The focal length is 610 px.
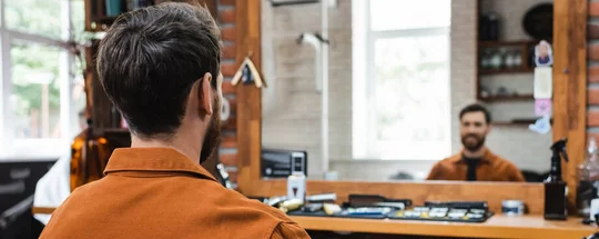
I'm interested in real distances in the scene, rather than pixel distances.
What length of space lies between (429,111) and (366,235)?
92 centimetres

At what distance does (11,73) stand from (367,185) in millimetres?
4570

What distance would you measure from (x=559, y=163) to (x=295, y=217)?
3.23 feet

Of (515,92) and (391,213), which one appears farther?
(515,92)

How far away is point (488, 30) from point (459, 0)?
0.66 ft

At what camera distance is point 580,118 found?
7.48 feet

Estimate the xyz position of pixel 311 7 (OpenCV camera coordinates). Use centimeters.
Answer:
(6, -57, 308)

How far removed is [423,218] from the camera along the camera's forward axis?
2.11 metres

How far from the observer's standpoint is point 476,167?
253cm

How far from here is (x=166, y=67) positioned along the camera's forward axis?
0.98m

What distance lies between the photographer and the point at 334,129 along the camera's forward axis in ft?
10.0

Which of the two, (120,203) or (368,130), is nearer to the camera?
(120,203)

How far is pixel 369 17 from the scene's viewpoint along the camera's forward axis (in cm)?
318

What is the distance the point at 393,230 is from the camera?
210 centimetres

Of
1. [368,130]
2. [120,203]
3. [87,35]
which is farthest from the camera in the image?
[87,35]

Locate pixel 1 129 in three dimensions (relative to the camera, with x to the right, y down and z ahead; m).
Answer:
(-2.84, 0.10, 5.78)

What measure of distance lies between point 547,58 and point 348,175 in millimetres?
953

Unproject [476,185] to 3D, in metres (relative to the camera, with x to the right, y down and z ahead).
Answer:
(0.71, 0.26, 2.43)

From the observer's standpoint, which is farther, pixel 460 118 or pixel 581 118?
pixel 460 118

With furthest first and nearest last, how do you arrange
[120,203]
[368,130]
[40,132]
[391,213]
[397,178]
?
1. [40,132]
2. [368,130]
3. [397,178]
4. [391,213]
5. [120,203]

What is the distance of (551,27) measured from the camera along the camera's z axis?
235 cm

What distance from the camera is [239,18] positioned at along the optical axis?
282cm

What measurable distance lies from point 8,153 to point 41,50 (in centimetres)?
120
